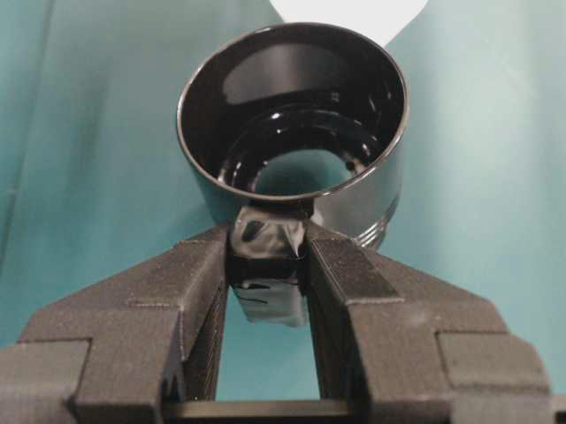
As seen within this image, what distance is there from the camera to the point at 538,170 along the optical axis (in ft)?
0.798

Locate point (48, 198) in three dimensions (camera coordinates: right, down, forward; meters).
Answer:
(-0.098, -0.004, 0.245)

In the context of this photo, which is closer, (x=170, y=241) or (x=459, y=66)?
(x=170, y=241)

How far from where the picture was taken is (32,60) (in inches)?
10.65

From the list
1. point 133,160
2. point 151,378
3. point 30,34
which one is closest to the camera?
point 151,378

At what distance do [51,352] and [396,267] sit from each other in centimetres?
6.8

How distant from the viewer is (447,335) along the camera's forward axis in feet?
0.287

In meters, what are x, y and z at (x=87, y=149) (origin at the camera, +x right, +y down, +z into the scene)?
(-0.083, -0.026, 0.253)

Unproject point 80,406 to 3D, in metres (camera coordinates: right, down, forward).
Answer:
(-0.029, 0.030, 0.083)

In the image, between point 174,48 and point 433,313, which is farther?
point 174,48

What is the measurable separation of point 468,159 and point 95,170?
0.537 feet

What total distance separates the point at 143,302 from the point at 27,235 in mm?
162

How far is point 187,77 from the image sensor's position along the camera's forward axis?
0.265 m

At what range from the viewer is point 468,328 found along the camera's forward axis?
0.293 ft

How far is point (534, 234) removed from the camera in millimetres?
233

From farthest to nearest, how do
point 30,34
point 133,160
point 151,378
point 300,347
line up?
point 30,34 > point 133,160 > point 300,347 > point 151,378

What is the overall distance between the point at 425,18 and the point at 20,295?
0.732ft

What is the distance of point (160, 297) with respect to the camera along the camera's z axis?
0.101 metres

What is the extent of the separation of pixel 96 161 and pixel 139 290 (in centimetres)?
15.9

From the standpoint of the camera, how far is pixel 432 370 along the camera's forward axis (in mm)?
77

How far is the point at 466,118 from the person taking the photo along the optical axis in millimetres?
253

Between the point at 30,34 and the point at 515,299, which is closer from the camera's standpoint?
the point at 515,299

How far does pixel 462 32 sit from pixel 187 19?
133 mm
